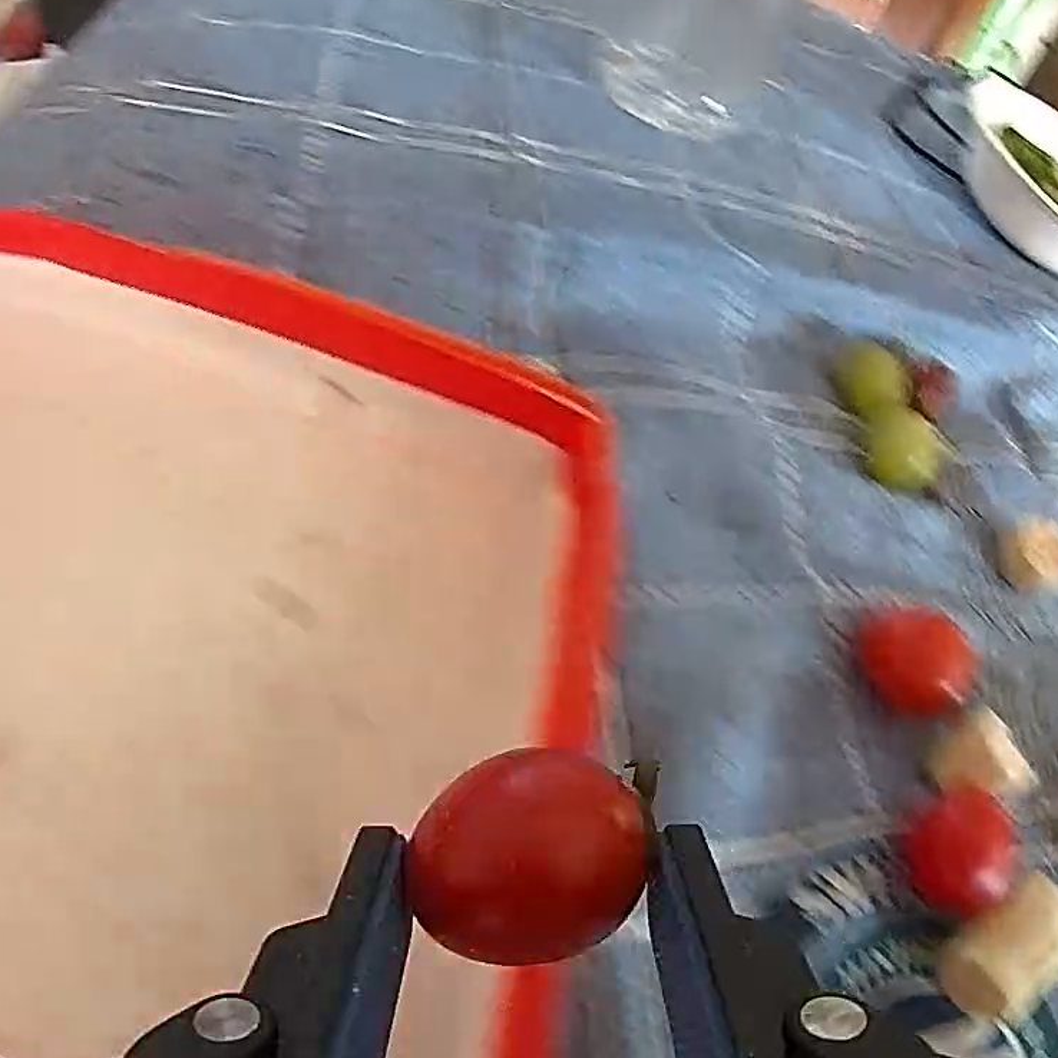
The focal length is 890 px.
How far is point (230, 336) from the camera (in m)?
0.220
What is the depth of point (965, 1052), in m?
0.198
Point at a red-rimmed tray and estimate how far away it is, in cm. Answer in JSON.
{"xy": [587, 426], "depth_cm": 22.8}
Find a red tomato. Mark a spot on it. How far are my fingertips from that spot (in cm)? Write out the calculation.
Where the fingertips would meet: at (524, 854), depth: about 13.1 cm
Red tomato: at (529, 876), depth: about 10.7 cm
Ahead = object depth - fingertip depth = 10.7 - 13.1 = -2.4 cm
Right of the fingertips: about 0.1 cm
Down from the fingertips: about -0.3 cm
Total distance = sqrt(ahead^2 + right^2 + down^2) = sqrt((-2.4)^2 + 0.1^2 + (-0.3)^2) = 2.4 cm
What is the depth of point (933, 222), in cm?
40.1
